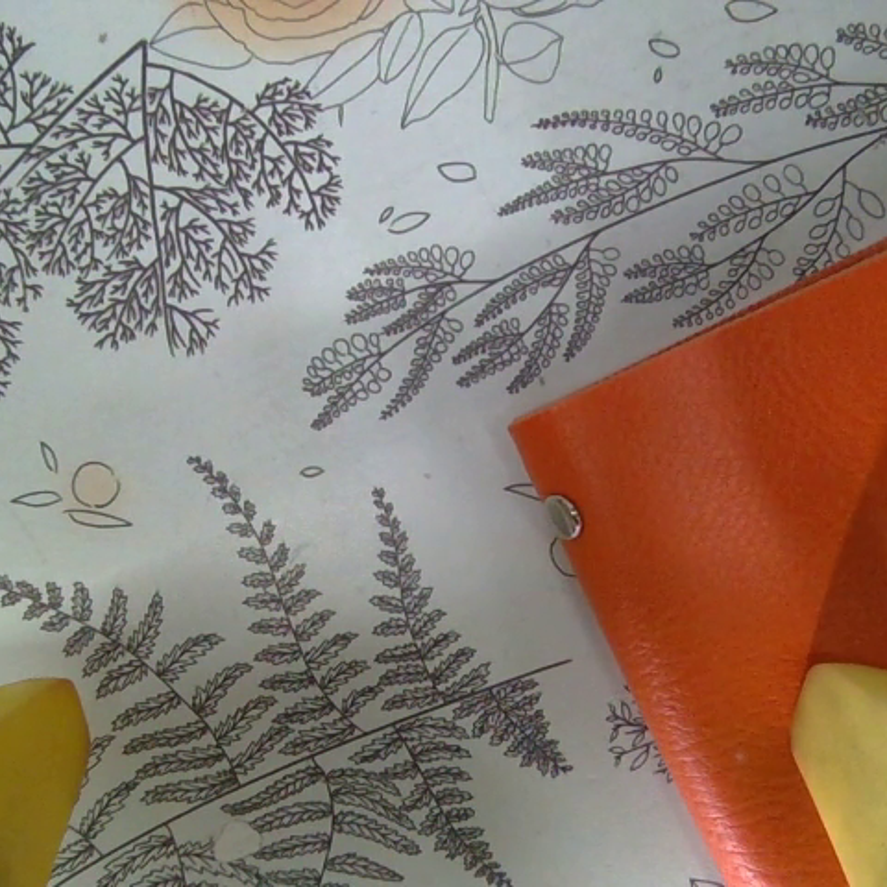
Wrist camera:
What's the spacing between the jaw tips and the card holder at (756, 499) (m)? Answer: Roughly 0.05 meters.
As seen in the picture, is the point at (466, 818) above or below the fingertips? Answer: In the picture, the point at (466, 818) is below the fingertips.
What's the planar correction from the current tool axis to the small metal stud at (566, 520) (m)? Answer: Move 0.02 meters to the right and 0.02 meters up.
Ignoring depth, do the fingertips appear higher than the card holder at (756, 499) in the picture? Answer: Nope.
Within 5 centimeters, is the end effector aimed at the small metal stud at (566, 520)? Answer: yep
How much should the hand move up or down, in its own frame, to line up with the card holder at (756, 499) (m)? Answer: The up/down move of the end effector in its own frame that lines it up with the card holder at (756, 499) is 0.03 meters up.
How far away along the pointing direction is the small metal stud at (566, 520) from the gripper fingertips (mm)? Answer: It's 13 millimeters.
